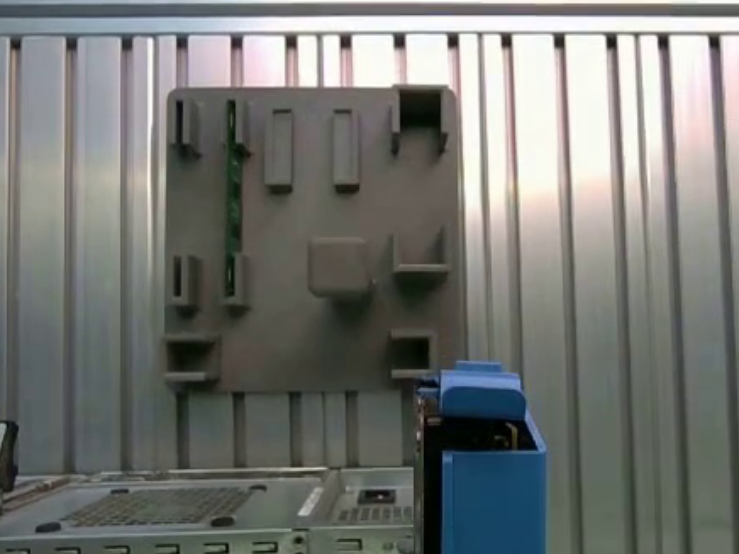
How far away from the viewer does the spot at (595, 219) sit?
19.1 inches
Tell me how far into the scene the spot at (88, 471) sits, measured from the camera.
18.7 inches
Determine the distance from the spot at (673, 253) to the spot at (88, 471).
17.7 inches
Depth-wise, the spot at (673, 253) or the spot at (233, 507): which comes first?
The spot at (233, 507)
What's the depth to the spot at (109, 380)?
19.0 inches
